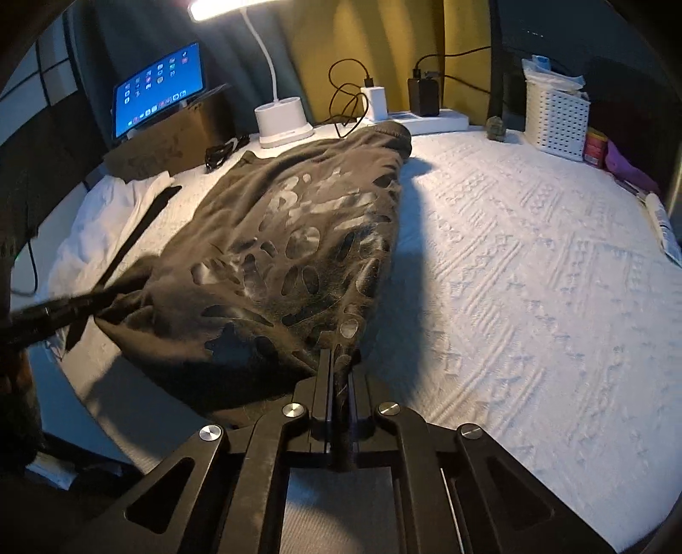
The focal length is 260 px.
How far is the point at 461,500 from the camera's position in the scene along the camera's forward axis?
4.7 centimetres

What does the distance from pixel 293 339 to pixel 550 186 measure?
1.081ft

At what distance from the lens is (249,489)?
0.04 meters

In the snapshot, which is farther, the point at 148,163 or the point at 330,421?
the point at 148,163

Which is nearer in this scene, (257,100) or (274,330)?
(274,330)

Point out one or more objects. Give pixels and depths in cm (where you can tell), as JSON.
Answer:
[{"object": "lit blue tablet", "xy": [160, 91]}, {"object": "white textured bedspread", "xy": [533, 277], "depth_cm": 15.4}, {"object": "white perforated basket", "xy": [556, 119]}, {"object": "dark olive printed sweatshirt", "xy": [294, 255], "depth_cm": 15.7}, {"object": "brown cardboard box", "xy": [170, 136], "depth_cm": 37.1}]

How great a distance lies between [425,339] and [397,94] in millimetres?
454

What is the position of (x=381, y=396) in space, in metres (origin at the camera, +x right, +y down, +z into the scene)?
(0.014, 0.035, 0.082)

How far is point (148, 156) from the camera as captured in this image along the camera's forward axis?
387mm

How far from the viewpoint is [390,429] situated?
69 millimetres

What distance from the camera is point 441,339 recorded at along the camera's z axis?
0.14 m

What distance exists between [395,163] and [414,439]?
0.687ft

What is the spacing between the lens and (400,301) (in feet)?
0.54

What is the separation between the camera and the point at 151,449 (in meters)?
0.12

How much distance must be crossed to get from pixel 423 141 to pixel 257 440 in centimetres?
40.9

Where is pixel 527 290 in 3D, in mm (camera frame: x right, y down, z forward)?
(130, -1, 148)

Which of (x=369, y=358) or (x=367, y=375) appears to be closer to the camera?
(x=367, y=375)

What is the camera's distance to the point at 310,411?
0.07m
